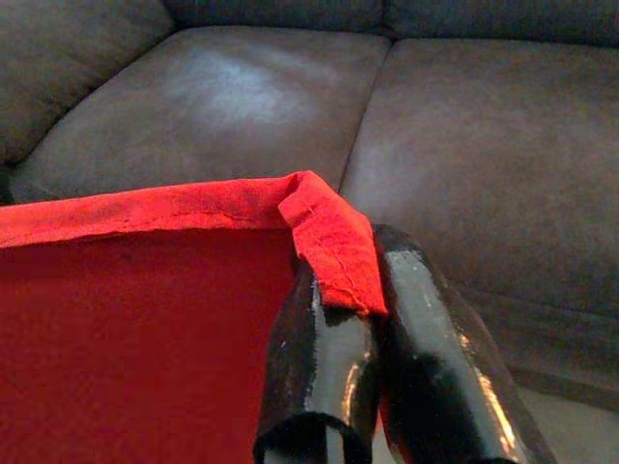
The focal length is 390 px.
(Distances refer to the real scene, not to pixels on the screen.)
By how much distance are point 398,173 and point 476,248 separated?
123mm

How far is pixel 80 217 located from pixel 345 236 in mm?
73

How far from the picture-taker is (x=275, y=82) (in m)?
0.585

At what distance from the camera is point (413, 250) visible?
7.4 cm

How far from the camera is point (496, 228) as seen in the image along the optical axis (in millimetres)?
407

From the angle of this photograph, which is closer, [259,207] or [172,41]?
[259,207]

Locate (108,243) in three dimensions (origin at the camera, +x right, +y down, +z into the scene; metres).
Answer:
(-0.056, 0.004, 0.110)

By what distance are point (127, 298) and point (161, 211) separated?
39 mm

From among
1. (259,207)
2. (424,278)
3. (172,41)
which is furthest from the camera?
(172,41)

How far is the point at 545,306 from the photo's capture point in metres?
0.405

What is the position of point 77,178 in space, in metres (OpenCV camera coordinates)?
(-0.320, -0.068, 0.542)

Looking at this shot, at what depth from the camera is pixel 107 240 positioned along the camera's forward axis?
105mm

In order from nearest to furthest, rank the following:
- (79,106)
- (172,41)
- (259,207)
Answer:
(259,207) → (79,106) → (172,41)

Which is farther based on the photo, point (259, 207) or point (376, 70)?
point (376, 70)

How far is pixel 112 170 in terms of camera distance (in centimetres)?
53.1

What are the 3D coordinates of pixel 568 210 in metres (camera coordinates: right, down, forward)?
(0.267, -0.017, 0.399)

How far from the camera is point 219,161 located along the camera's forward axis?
505 millimetres

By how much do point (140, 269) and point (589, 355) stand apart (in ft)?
1.645

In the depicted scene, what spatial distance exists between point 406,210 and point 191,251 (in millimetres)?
360

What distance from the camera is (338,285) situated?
0.203 ft

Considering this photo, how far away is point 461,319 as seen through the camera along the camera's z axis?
61 millimetres

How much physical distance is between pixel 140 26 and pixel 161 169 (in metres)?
0.402

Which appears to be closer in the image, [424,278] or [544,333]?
[424,278]
